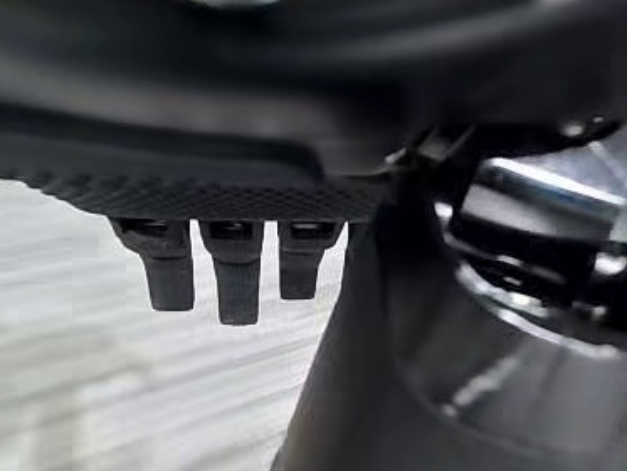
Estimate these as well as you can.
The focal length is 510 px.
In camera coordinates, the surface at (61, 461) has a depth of 52.3 cm.
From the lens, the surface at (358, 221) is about 9.6 cm away.
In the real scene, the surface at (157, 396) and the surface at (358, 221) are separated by 54.6 cm, point to point.
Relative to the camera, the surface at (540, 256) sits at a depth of 7.3 cm.
